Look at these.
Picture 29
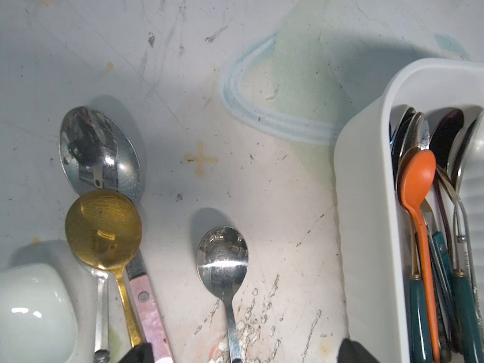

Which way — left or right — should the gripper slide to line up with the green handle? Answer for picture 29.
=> right
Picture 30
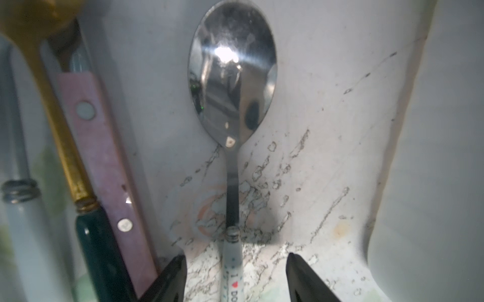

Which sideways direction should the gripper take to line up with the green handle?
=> left
